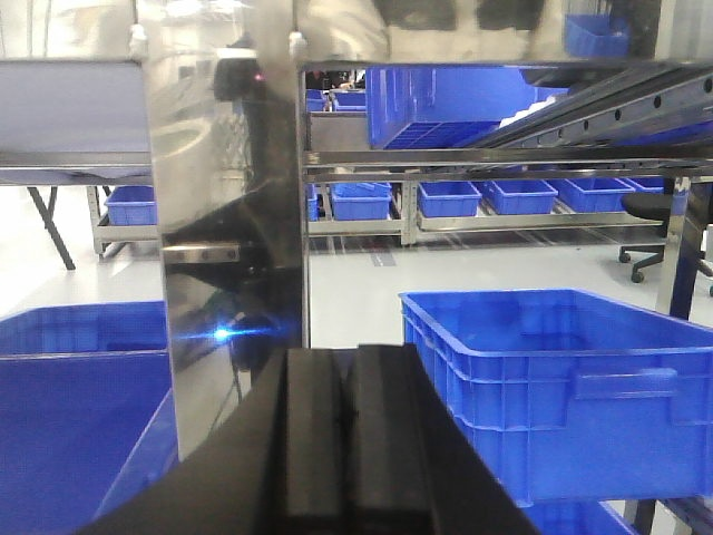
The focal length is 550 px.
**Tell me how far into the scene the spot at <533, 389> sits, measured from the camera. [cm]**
The spot at <533, 389> sits about 54.4 centimeters away.

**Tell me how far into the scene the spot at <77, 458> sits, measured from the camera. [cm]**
The spot at <77, 458> sits about 49.8 centimeters away.

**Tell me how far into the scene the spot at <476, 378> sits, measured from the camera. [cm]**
The spot at <476, 378> sits about 54.4 centimeters away.

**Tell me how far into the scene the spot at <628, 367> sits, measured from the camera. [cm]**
The spot at <628, 367> sits about 54.5 centimeters away.

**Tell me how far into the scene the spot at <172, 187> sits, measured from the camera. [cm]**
The spot at <172, 187> sits about 14.3 centimeters away.

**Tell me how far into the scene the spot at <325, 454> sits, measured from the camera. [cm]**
The spot at <325, 454> sits about 8.4 centimeters away.

